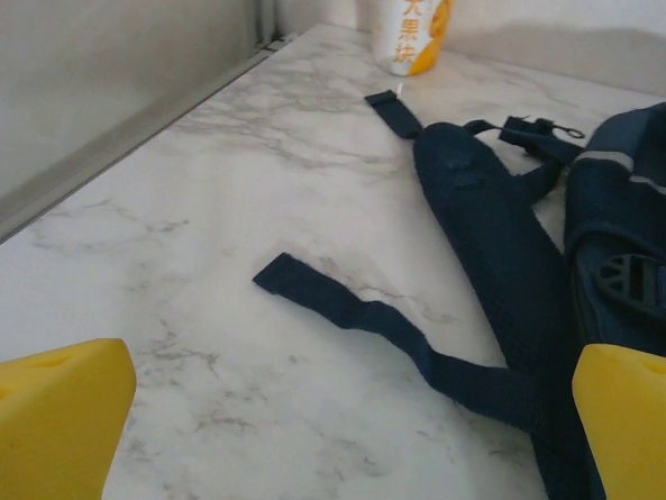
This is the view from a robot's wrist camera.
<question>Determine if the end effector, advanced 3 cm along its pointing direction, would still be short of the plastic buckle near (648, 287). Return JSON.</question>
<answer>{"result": true}</answer>
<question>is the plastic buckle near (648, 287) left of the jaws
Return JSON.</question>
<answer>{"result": false}</answer>
